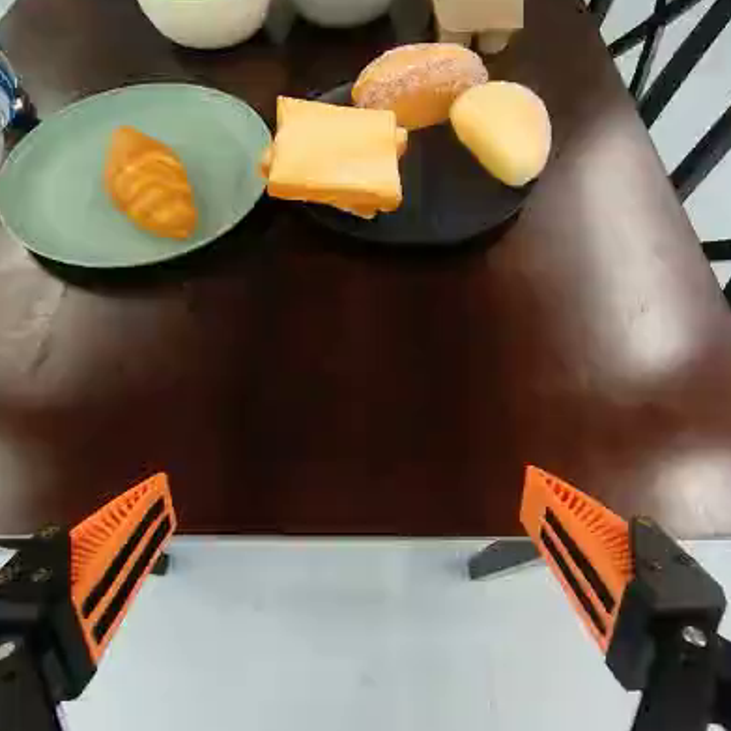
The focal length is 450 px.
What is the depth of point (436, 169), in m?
0.430
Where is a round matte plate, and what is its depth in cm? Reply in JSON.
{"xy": [455, 202], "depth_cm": 40.9}
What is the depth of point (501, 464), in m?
0.303
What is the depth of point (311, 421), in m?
0.319
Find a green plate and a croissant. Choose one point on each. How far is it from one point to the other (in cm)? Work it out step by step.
Green plate: pixel (57, 208), depth ~ 41.1 cm
Croissant: pixel (146, 184), depth ~ 37.5 cm
Difference in the image plane ~ 10.0 cm
Depth difference = 41.1 - 37.5 = 3.6 cm
Straight-line distance = sqrt(difference in the image plane**2 + depth difference**2) = sqrt(10.0**2 + 3.6**2) = 10.6 cm
